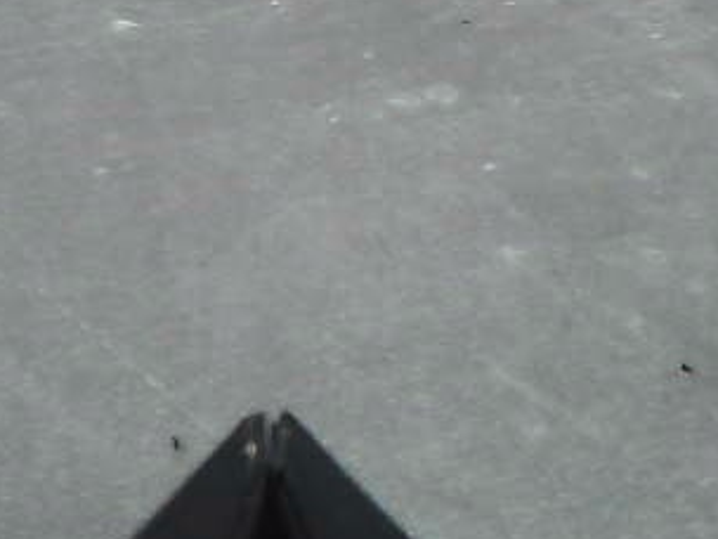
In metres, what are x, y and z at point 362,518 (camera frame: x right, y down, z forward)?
(0.000, 0.024, 0.103)

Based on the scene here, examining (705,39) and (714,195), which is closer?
(714,195)

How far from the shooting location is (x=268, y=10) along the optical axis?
1.630ft

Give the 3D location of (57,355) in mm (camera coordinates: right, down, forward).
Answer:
(-85, 24, 298)

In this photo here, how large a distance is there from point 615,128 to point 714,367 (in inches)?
5.35

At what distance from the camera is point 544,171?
39.7cm

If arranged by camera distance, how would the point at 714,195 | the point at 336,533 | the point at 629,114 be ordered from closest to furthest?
the point at 336,533 < the point at 714,195 < the point at 629,114

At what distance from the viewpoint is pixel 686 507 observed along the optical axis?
0.274m

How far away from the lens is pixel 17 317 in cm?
31.0

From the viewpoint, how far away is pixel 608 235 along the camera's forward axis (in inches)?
14.45

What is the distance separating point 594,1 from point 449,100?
0.133 m

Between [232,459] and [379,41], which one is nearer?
[232,459]

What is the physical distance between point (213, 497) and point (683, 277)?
271 mm

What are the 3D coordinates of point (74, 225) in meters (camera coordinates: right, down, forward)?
(-0.094, -0.014, 0.348)

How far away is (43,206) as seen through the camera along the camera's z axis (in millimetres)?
356

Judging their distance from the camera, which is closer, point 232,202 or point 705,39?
point 232,202

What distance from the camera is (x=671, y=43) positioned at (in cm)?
49.1

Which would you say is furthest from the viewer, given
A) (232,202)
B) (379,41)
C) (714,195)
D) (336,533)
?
(379,41)

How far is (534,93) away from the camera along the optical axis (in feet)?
1.460

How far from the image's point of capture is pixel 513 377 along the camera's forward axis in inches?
12.07

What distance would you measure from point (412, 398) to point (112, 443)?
82 millimetres

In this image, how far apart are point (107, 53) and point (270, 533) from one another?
371 mm

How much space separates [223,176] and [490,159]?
0.099 meters
